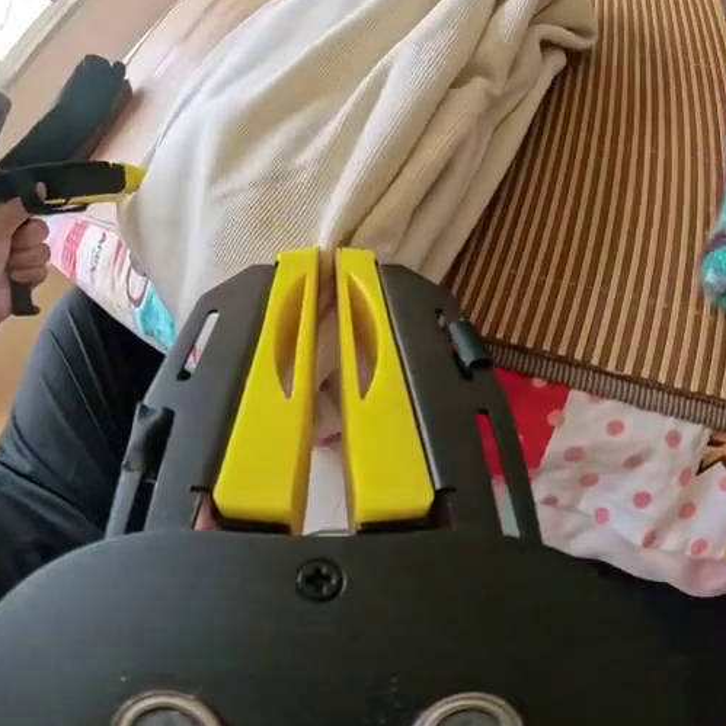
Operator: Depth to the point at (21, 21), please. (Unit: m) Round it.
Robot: 0.97
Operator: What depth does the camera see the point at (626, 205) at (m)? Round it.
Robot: 0.21
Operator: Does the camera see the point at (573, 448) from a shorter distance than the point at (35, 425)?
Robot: Yep.
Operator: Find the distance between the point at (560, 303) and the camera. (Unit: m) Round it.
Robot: 0.22
